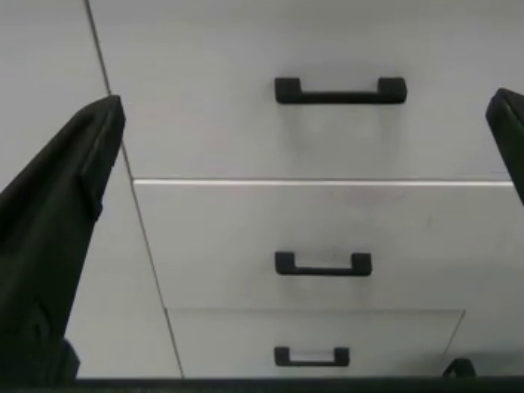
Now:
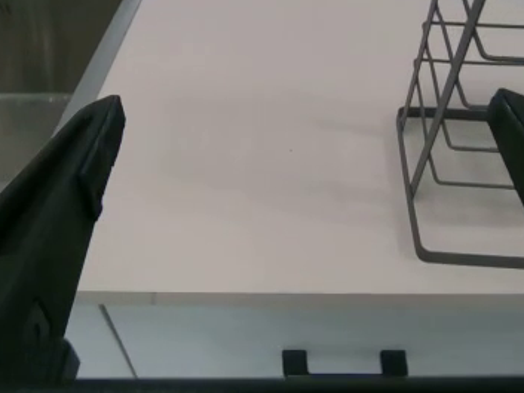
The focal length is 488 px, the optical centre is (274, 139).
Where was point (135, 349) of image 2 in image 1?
[114, 52]
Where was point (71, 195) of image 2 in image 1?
on the gripper
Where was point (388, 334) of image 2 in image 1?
[385, 25]
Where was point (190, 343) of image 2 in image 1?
[173, 39]
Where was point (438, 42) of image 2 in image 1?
out of view
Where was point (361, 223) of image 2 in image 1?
out of view
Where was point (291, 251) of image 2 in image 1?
out of view
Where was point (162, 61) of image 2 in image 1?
out of view
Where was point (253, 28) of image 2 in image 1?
out of view
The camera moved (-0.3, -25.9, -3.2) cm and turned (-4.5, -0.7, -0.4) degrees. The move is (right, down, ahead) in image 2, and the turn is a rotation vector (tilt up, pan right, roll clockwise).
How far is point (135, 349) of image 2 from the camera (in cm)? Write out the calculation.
Match in image 1: (114, 52)
Lens distortion: small
Corrected for the turn = (114, 52) rotated by (4.5, 0.7, 0.4) degrees = (119, 11)
Parallax in y = 11 - 349 = -338 px
Pixels from centre = 11 - 139 = -128 px
Depth = (focal length * move down - pixels from centre * move ahead) / parallax = (488 * (-25.9) - (-128) * (-3.2)) / (-338) = (-12639.2 - 409.6) / (-338) = -13048.8 / (-338) = 38.6 cm
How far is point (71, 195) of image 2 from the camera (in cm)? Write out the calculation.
Match in image 1: it moves with the camera, so can't triangulate
Estimated depth ≈ 9.7 cm
